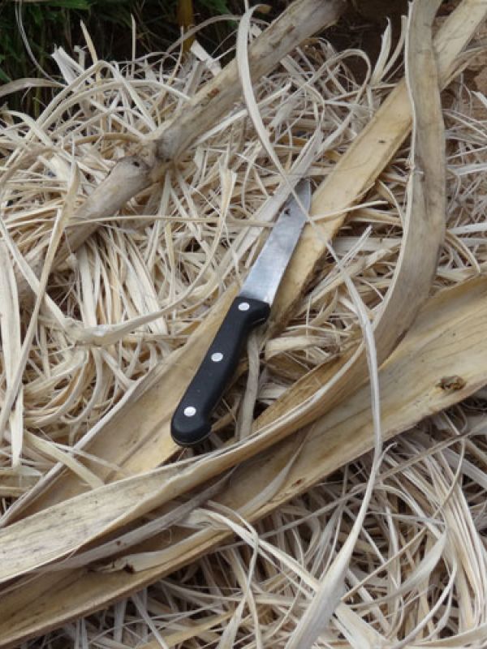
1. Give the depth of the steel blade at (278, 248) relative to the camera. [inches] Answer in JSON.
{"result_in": 36.8}
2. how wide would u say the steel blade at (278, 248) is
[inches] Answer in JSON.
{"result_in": 0.8}
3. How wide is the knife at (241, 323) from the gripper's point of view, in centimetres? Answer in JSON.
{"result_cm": 2.0}
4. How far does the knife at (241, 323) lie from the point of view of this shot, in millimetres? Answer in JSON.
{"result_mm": 880}
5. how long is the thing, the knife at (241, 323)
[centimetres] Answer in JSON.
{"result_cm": 19.5}
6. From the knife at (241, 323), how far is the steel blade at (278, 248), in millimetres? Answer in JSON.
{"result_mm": 82}
